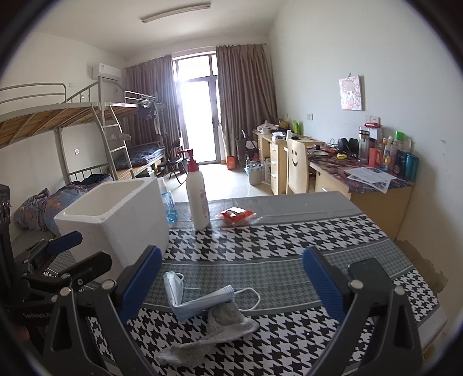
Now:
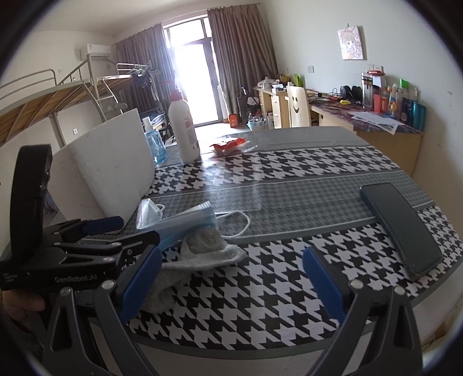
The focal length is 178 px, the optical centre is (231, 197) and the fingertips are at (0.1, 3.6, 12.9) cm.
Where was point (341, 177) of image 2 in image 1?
[334, 253]
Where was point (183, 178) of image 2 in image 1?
[197, 246]
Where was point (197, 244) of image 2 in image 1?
[221, 317]
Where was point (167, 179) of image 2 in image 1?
[182, 245]
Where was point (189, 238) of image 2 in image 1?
[213, 311]
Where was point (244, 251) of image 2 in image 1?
[257, 322]
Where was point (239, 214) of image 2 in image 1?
[250, 290]
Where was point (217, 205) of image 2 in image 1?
[231, 280]
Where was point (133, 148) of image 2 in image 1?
[154, 220]
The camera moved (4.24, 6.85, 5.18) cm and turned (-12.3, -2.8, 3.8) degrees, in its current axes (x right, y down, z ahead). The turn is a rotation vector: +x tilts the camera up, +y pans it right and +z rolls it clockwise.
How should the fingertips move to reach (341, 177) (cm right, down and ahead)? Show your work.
Match in image 1: (334, 253)
Lens distortion: too large to triangulate
Estimated depth ~ 25.7 cm
Right of the camera ~ 18.5 cm
Down from the camera ~ -3.4 cm
Offset = (right, down, depth) - fingertips = (18.5, -3.4, 25.7) - (0.1, 3.6, 12.9) = (18.4, -7.0, 12.8) cm
Would closing now pinch that exact spot? no
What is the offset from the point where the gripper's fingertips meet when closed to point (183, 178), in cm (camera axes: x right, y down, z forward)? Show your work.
Match in image 1: (197, 246)
Lens distortion: too large to triangulate
Estimated depth ~ 33.7 cm
Right of the camera ~ -9.4 cm
Down from the camera ~ -3.7 cm
Offset = (right, down, depth) - fingertips = (-9.4, -3.7, 33.7) - (0.1, 3.6, 12.9) = (-9.5, -7.3, 20.8) cm
Would closing now pinch that exact spot? no
